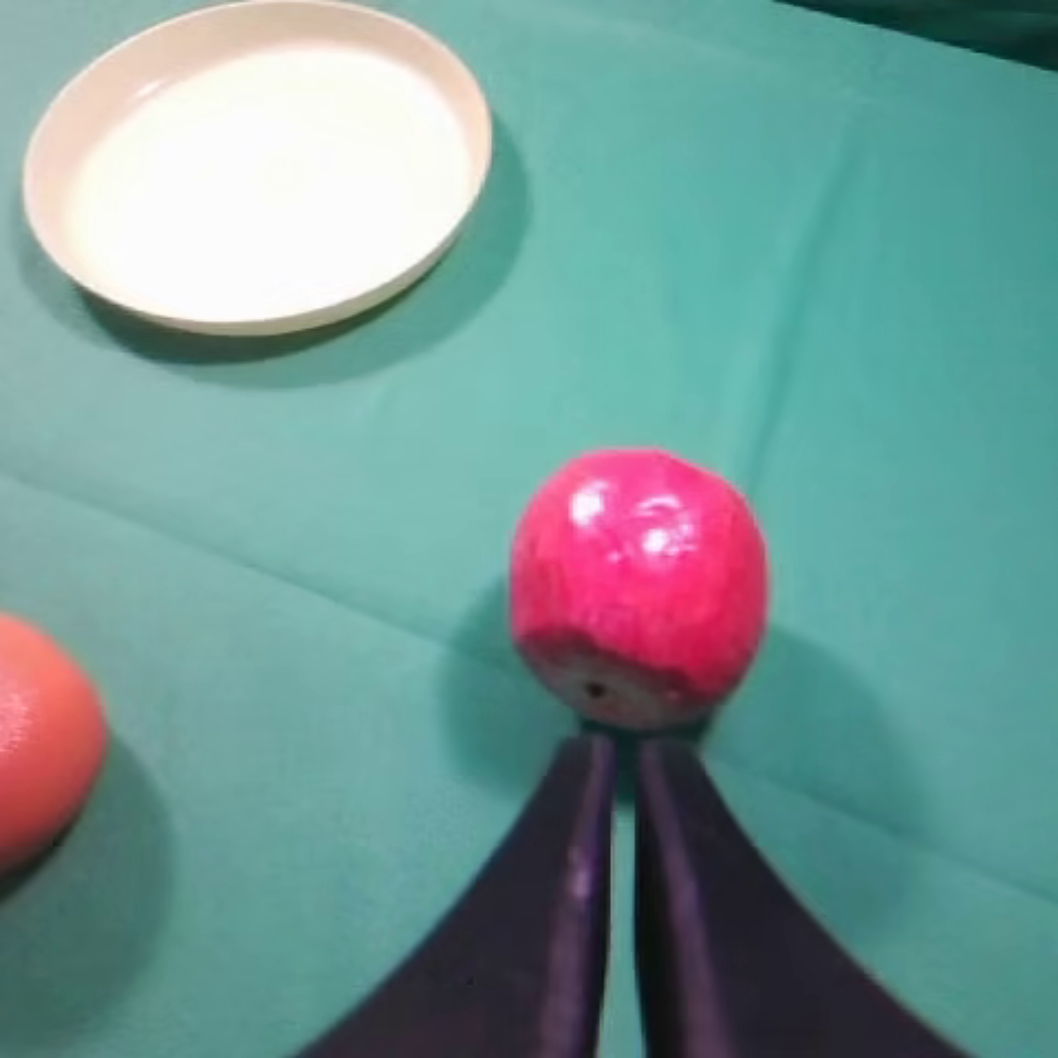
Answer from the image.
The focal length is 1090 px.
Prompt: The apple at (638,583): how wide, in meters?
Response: roughly 0.072 m

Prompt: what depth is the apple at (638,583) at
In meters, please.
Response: roughly 0.281 m

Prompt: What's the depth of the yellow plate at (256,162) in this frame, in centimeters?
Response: roughly 45.6 cm

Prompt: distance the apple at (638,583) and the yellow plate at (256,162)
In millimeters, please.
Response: roughly 286 mm

